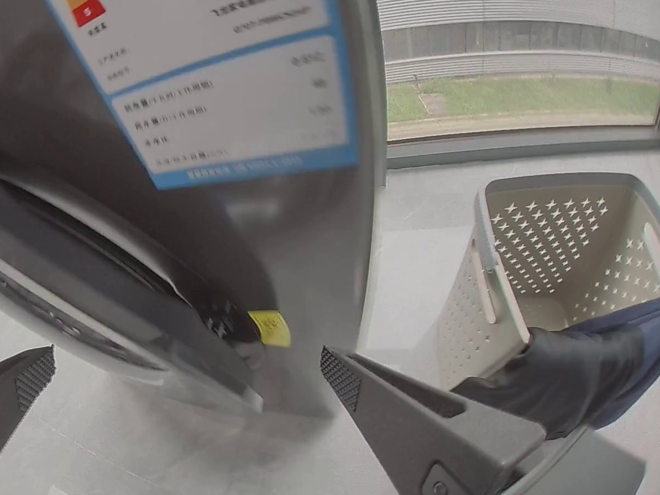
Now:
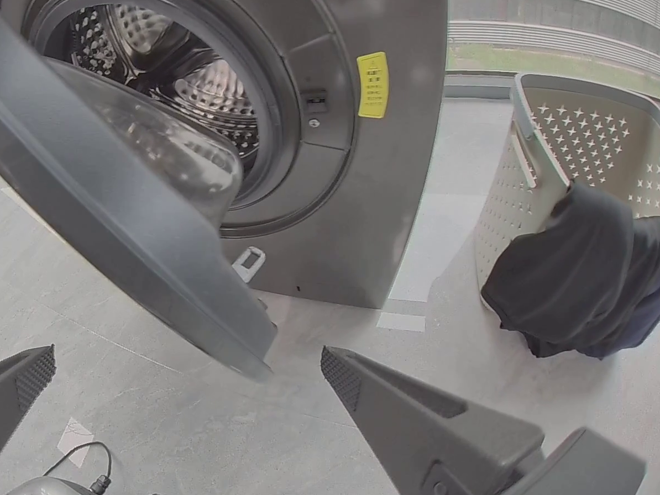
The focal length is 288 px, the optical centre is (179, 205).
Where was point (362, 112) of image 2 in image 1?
[267, 340]
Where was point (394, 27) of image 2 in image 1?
[291, 297]
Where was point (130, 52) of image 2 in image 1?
hidden
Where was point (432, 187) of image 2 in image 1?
[395, 274]
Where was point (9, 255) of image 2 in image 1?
out of view
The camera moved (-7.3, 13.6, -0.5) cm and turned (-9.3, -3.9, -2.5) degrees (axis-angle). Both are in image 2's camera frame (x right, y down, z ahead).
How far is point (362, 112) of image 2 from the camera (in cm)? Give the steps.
Match in image 1: (267, 340)
Lens distortion: too large to triangulate
Depth by eye ≈ 19.3 cm
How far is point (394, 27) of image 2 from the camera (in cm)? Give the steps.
Match in image 1: (291, 297)
Lens distortion: too large to triangulate
Depth by eye ≈ 13.5 cm
